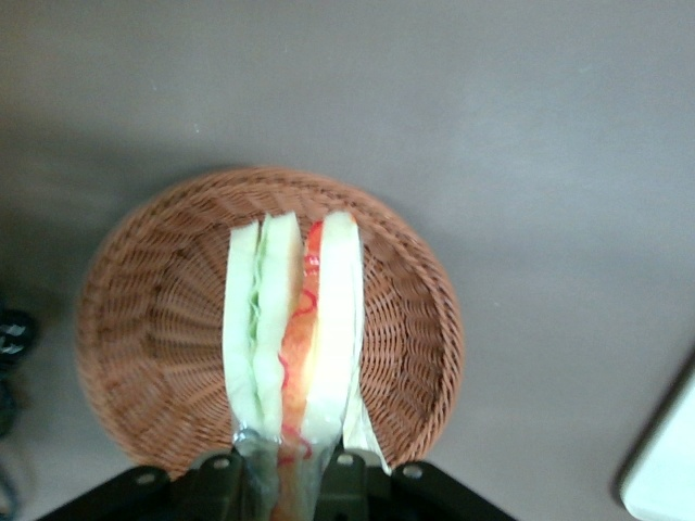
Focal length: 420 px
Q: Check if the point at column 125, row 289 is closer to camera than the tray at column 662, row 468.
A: yep
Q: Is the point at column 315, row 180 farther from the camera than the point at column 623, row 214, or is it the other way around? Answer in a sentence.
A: Between the point at column 315, row 180 and the point at column 623, row 214, the one lying at greater depth is the point at column 623, row 214.
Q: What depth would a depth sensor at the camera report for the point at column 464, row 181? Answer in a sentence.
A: The z-distance from the camera to the point at column 464, row 181 is 0.333 metres.
